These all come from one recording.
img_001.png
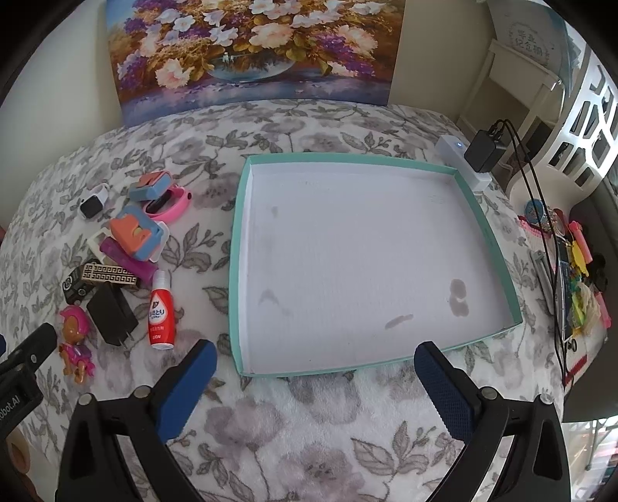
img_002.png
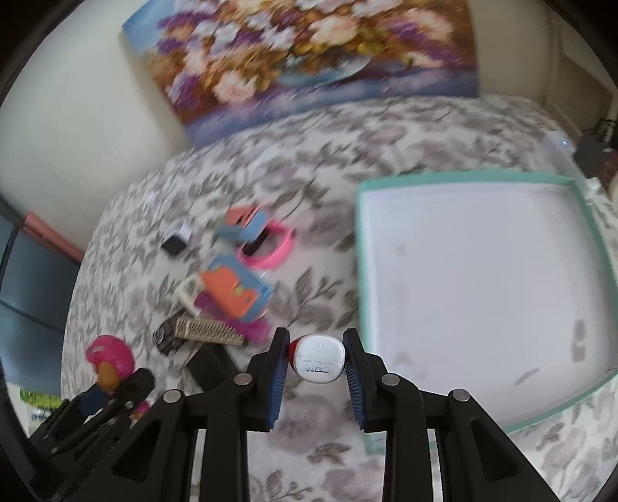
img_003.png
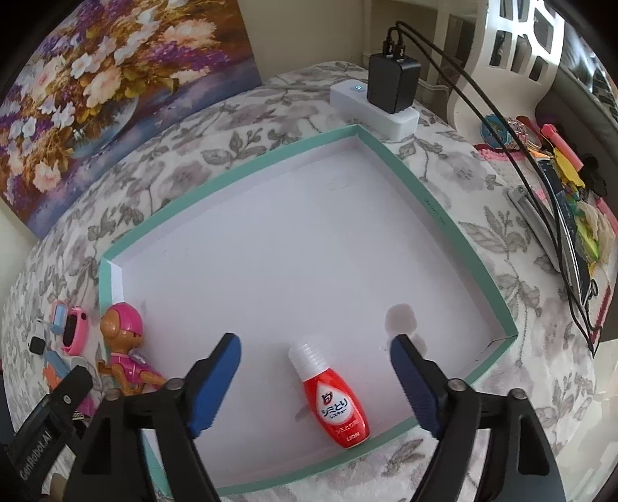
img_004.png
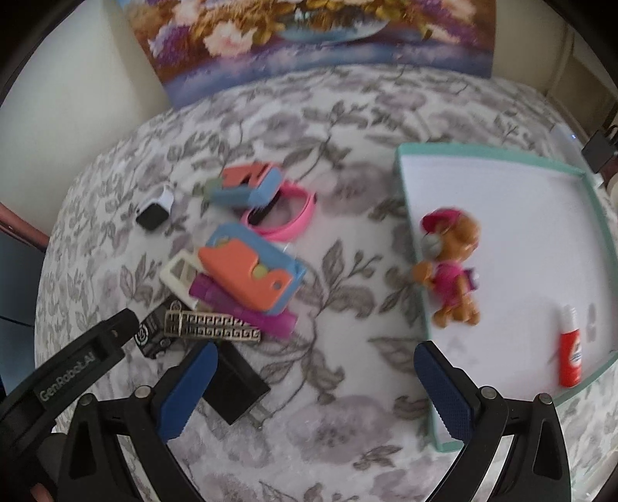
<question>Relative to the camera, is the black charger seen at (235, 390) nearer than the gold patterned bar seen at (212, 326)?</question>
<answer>Yep</answer>
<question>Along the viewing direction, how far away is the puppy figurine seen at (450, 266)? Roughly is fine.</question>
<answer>127 mm</answer>
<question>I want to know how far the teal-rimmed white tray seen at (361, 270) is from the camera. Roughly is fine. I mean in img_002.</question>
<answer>183 mm</answer>
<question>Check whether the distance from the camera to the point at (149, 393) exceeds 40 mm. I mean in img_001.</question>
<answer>Yep</answer>
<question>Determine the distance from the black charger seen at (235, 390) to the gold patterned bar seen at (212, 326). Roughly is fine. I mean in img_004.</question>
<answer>52 mm</answer>
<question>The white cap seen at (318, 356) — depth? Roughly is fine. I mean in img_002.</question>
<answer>89 mm</answer>
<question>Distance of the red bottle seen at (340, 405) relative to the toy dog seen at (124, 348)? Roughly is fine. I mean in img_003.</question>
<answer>165 mm</answer>
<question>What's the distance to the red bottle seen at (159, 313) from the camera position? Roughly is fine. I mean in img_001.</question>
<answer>177 mm</answer>
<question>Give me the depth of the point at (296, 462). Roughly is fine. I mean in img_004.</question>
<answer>141 mm</answer>
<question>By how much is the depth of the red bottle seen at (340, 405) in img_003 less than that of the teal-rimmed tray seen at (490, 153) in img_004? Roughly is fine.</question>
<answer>35 mm</answer>
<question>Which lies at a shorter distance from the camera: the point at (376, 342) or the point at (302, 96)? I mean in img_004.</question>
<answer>The point at (376, 342)</answer>
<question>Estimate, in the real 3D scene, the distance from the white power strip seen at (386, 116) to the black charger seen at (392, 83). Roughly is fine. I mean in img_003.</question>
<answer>43 mm</answer>
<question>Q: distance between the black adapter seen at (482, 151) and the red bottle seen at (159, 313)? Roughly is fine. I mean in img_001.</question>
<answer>463 mm</answer>
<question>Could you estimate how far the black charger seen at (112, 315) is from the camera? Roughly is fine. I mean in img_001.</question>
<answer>162 mm</answer>
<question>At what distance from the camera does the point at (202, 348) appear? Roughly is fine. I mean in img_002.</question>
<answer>199 mm</answer>
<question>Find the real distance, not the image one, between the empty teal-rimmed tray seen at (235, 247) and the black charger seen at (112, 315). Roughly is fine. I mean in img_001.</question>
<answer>142 mm</answer>
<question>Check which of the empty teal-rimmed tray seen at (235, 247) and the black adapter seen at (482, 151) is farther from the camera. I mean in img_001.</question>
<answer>The black adapter</answer>
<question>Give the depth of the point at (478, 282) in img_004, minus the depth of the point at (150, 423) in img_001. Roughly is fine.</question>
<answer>106 mm</answer>
